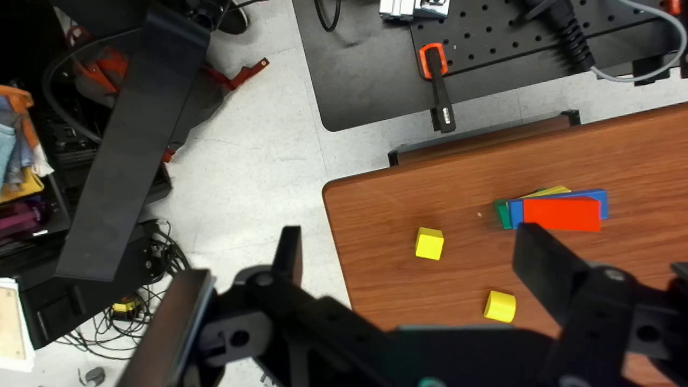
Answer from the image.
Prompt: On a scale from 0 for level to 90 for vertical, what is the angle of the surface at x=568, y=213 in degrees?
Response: Approximately 18 deg

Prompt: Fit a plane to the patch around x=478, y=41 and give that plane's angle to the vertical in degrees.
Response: Approximately 88 deg

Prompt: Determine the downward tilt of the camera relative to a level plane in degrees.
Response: Approximately 72 deg

